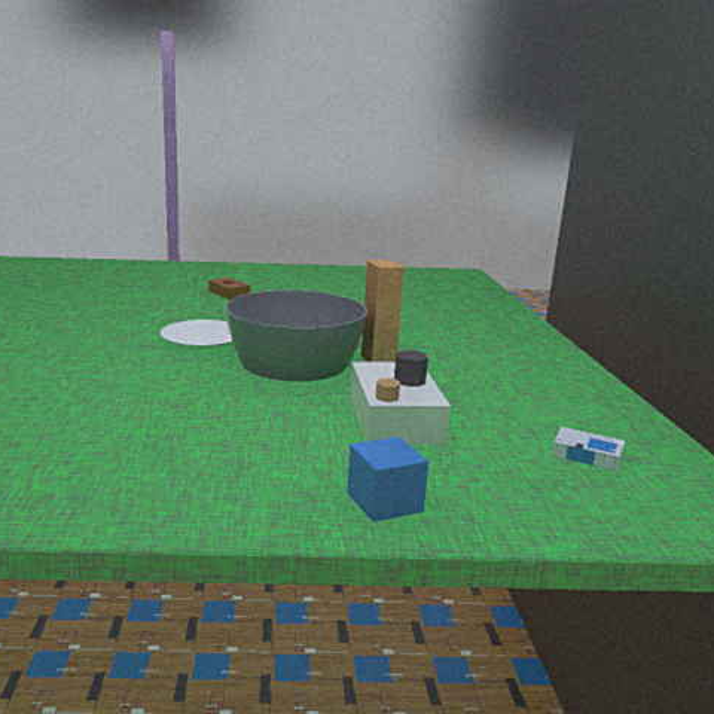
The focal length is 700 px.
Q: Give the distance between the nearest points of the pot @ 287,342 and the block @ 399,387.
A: 45 mm
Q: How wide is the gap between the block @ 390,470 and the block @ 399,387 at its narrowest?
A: 87 mm
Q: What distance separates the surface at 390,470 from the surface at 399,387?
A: 167 mm
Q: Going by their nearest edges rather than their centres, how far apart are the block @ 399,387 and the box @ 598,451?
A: 109 mm
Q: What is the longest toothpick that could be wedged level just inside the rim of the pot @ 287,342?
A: 191 mm
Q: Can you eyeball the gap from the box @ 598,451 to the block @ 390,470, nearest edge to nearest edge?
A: 188 mm
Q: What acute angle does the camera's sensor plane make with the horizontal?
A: 71°
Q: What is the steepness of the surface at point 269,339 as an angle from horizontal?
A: 79°
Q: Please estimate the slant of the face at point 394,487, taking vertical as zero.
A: 0°
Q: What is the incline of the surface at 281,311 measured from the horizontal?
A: 76°
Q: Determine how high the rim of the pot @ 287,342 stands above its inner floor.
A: 74 mm
